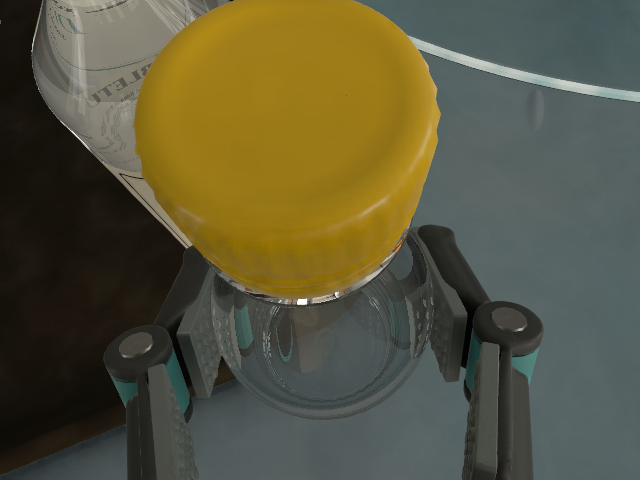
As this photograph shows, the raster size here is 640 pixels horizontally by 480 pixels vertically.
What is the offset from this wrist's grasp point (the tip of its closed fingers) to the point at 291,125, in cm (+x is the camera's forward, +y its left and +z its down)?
(-9.6, 0.3, -2.5)

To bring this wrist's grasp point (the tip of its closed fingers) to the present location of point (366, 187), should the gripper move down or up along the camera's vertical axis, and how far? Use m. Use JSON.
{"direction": "up", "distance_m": 0.018}

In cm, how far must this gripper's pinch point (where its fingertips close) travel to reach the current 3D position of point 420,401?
17.8

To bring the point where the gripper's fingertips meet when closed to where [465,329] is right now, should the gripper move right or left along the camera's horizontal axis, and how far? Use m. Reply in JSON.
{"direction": "right", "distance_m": 0.035}

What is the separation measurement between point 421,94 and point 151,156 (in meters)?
0.03

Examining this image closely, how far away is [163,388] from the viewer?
0.09 meters

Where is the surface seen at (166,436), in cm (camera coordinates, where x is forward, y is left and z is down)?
(7.9, 2.8, 3.6)

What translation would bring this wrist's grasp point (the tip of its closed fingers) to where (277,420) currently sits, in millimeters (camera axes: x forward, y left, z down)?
(139, 28, 103)

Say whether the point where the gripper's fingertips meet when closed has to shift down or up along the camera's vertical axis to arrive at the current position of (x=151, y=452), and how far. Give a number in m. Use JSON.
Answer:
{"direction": "down", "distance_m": 0.024}

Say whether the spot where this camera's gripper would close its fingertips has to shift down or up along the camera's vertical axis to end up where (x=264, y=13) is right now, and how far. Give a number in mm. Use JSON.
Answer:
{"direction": "up", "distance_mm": 38}

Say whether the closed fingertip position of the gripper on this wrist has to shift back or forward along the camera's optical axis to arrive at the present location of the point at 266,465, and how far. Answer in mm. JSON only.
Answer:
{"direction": "forward", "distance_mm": 129}

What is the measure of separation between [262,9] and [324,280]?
0.03 meters

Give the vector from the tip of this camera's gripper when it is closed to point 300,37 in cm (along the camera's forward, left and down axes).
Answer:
(-9.2, 0.2, -3.5)

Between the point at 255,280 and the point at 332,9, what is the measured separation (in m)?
0.03

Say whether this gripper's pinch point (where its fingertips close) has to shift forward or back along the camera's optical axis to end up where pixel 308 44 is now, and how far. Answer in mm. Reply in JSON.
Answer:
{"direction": "back", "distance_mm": 92}

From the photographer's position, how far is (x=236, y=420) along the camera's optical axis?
275mm

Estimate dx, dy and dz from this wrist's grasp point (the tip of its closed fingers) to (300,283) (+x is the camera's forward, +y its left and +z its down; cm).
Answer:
(-9.0, 0.3, -0.9)

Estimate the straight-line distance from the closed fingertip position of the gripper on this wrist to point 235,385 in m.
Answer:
0.18

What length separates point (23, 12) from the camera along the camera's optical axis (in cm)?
41.3

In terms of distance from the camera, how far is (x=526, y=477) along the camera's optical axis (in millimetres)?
75
